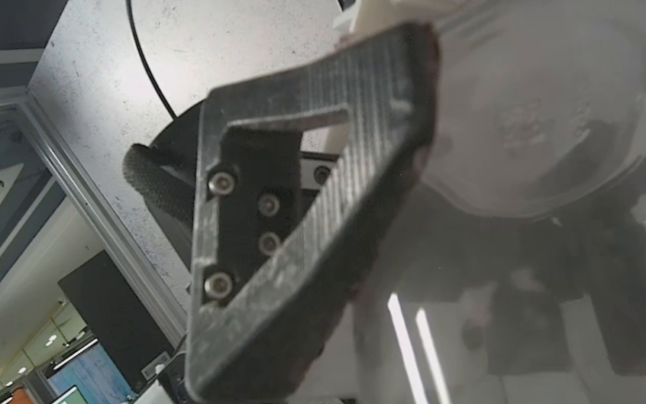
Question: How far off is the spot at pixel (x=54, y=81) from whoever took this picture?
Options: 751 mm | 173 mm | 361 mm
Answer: 751 mm

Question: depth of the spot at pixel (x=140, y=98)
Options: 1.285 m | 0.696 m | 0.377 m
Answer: 0.696 m

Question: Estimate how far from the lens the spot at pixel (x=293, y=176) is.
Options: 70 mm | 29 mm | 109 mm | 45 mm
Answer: 109 mm

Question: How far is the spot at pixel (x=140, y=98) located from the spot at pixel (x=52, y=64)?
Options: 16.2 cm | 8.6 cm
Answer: 16.2 cm

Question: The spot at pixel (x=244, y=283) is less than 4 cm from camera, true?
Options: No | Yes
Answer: No

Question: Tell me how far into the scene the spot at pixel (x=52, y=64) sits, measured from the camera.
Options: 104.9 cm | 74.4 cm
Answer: 74.4 cm

